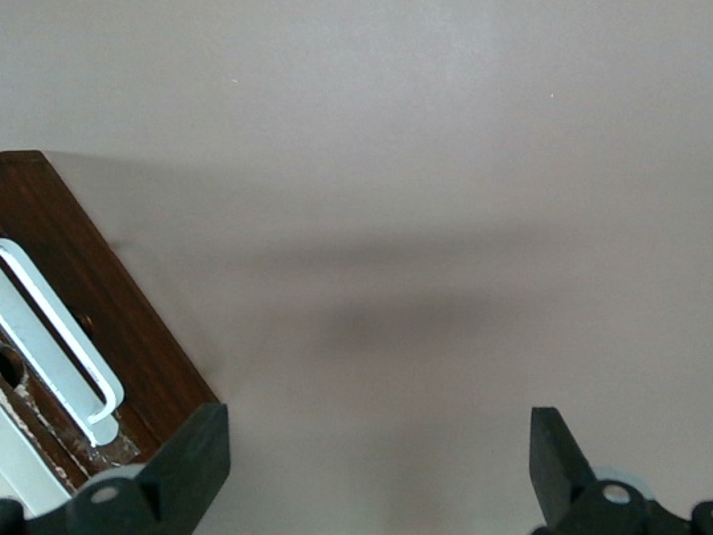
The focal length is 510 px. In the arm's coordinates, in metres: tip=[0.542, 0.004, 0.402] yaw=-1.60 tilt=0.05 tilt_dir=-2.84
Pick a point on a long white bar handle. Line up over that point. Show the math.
Long white bar handle: pixel (8, 309)
Going straight down, the gripper lands at: (394, 193)
Gap right in the image: about -0.300 m
Gap up in the image: about -0.060 m
Image right, in the arm's axes = (cos(yaw), sin(yaw)) = (cos(-1.60), sin(-1.60)) = (-0.029, -1.000)
Image up, in the arm's axes = (-sin(yaw), cos(yaw)) = (1.000, -0.029)
Move = gap right * image right + gap up * image up = -0.300 * (-0.029, -1.000) + (-0.060) * (1.000, -0.029) = (-0.051, 0.302) m
Goal = tip + move = (0.542, 0.004) + (-0.051, 0.302) = (0.491, 0.306) m
Length of the move = sqrt((-0.051)^2 + 0.302^2) = 0.306 m
Lined up before moving (within 0.02 m)? 0.306 >= 0.02, so no
